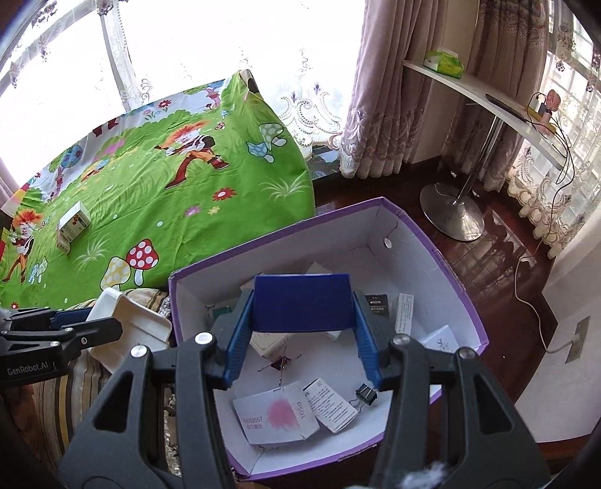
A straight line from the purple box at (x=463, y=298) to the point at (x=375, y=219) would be 7 inches long.
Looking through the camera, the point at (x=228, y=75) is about 24 inches away.
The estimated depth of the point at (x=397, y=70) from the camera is 26 inches.
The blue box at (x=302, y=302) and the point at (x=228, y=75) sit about 32 inches from each other.
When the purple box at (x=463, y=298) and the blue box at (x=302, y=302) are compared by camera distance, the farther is the purple box.
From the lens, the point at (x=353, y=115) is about 35 inches away.
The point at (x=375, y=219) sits 13 inches from the camera.
